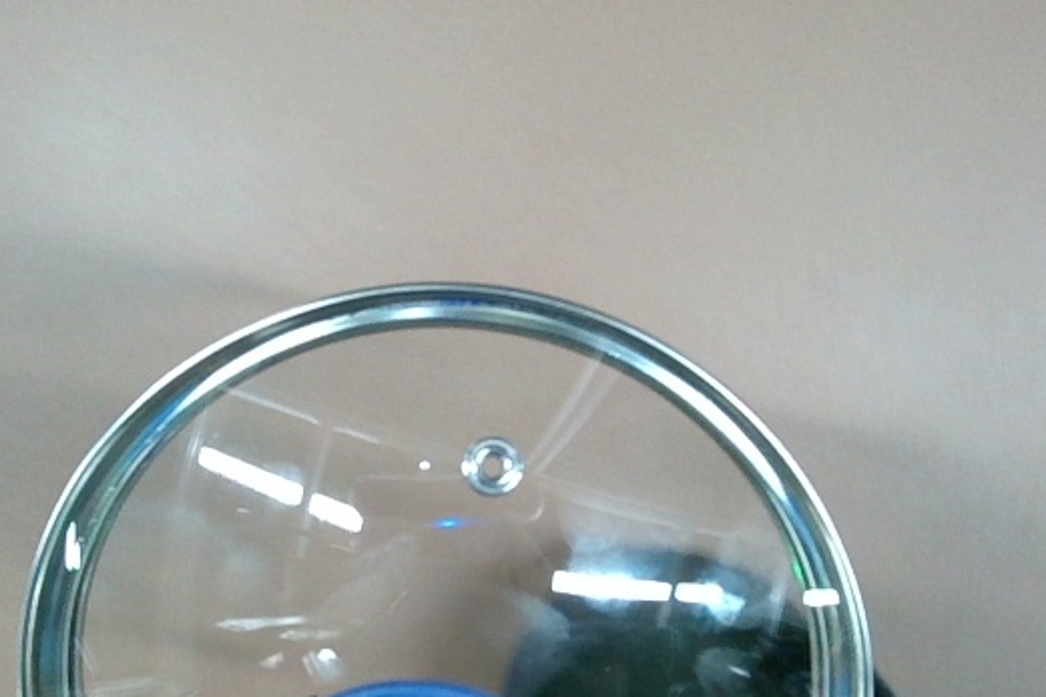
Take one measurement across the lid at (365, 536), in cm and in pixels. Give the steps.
Actual span ≈ 16.7 cm
Edges: (47, 530), (840, 547)
Apparent span = √((840 − 47)² + (547 − 530)²) = 793 px
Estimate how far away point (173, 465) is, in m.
0.25
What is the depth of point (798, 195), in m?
0.34
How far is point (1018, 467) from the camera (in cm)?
35.9
